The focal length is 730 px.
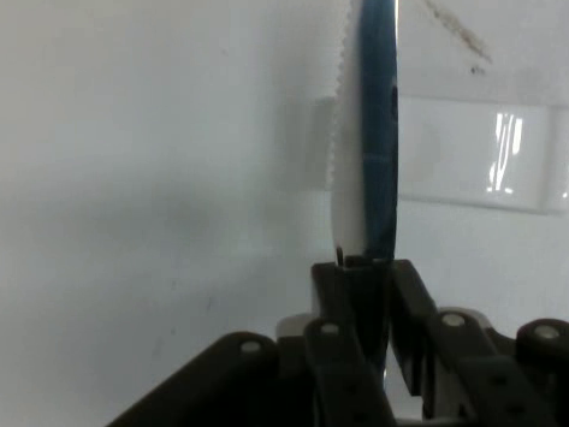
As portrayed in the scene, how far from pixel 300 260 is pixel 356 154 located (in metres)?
0.087

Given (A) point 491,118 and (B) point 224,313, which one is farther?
(B) point 224,313

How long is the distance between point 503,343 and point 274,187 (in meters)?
0.120

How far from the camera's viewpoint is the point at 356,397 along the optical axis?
0.116 m

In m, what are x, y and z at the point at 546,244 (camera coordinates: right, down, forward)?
(0.084, 0.010, 0.239)

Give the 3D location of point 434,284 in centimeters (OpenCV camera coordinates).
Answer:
(5.0, 2.4, 24.4)

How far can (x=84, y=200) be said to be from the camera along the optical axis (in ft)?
0.859

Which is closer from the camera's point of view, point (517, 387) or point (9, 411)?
point (517, 387)

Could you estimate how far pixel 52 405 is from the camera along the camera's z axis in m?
0.263

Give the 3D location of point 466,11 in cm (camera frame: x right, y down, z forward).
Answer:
(5.9, -6.6, 24.3)

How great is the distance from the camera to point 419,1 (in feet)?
0.804

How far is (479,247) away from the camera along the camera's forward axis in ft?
0.795

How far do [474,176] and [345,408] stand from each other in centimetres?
13.2

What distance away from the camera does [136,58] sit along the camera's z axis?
0.259 meters

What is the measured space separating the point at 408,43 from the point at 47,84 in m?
0.129

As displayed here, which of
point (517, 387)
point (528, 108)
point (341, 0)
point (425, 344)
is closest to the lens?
point (517, 387)

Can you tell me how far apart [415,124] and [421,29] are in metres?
0.035

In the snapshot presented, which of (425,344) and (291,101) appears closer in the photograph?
(425,344)

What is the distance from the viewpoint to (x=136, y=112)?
0.850 feet

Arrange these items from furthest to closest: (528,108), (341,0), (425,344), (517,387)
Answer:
(341,0) > (528,108) > (425,344) > (517,387)

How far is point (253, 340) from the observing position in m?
0.145

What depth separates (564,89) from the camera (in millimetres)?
239
